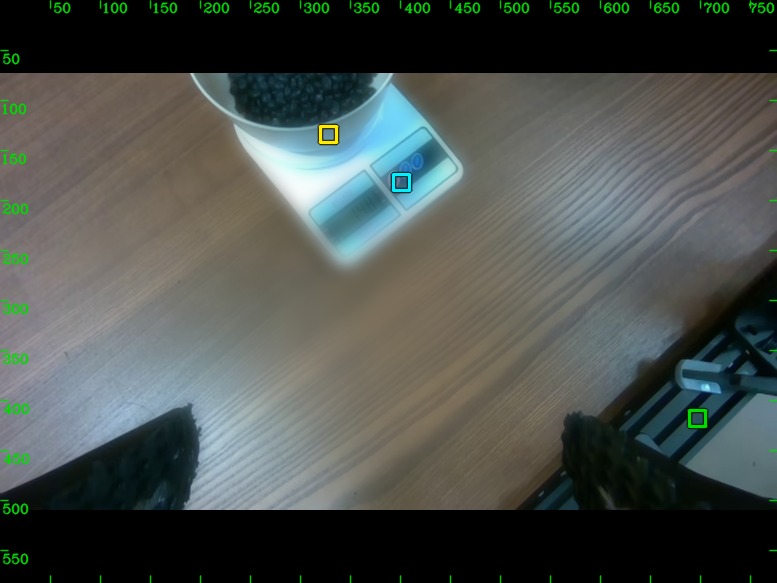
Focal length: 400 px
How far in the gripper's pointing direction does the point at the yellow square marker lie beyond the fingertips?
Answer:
The approach-axis offset between the TCP and the point at the yellow square marker is 25.6 centimetres.
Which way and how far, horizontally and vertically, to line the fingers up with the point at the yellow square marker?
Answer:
The alignment correction needed for the point at the yellow square marker in the gripper's frame is 4.7 centimetres left and 4.8 centimetres up.
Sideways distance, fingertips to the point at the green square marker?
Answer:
The off-center distance of the point at the green square marker from the gripper centerline is 27.9 centimetres right.
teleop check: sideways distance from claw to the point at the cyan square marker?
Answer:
The arm's lateral step to align the jaws with the point at the cyan square marker is 1.1 centimetres right.
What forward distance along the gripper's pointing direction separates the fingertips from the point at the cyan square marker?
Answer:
The forward distance from the fingertips along the tool axis to the point at the cyan square marker is 30.6 centimetres.
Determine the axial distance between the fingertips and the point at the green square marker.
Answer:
The gripper's remaining advance to be level with the point at the green square marker is 19.7 centimetres.
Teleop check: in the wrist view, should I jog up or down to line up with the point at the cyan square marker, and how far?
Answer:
The gripper's vertical error to the point at the cyan square marker, expressed in its own frame, is 0.2 centimetres up.
